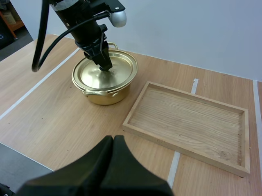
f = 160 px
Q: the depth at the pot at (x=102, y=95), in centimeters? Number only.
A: 34.8
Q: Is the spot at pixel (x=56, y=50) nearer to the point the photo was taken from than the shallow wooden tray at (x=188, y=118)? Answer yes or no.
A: No.
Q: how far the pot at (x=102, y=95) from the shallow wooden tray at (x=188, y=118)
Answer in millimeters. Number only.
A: 212
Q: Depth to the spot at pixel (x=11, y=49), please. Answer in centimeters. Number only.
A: 194.0
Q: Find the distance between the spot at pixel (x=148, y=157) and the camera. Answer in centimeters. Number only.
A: 33.4
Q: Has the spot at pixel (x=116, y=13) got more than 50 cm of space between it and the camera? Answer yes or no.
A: No.
